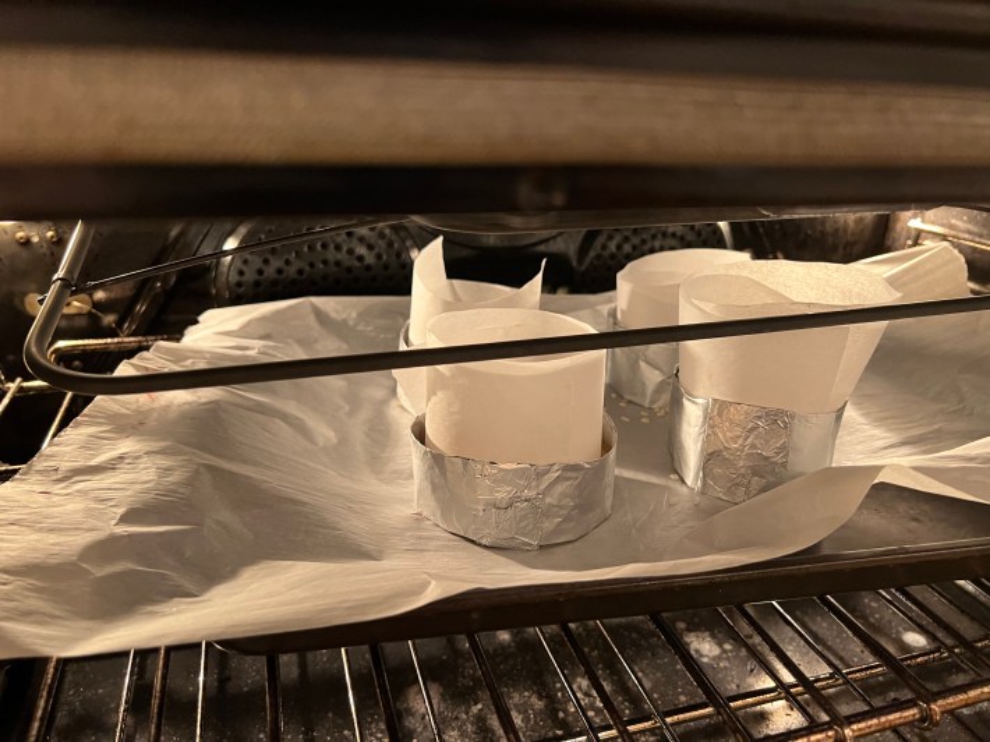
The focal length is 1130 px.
From the lens, the crinkled foil wrap at pixel (513, 495) is about 48.8 centimetres away.
Of point (693, 119) and the parchment paper at pixel (781, 353), the one sitting further away is the parchment paper at pixel (781, 353).
Point (639, 382) sits deeper in the scene than point (886, 173), by 35.5 centimetres.
The Euclidean distance from point (693, 119) to the crinkled foil wrap at pixel (513, 495) measures 24.9 centimetres.
